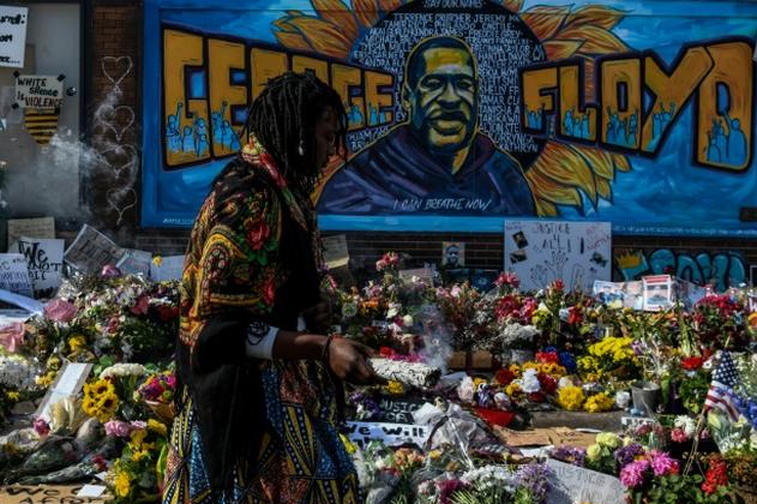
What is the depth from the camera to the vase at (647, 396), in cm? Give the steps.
Edge pixels: (647, 381), (648, 416)
Real size across the line of sight ≈ 24.2 cm
Size in pixels = √((648 - 647)² + (416 - 381)²) = 35 px
Focal length ≈ 1030 px
Distance = focal length · real size / size in pixels = 1030 · 24.2 / 35 = 712.2 cm
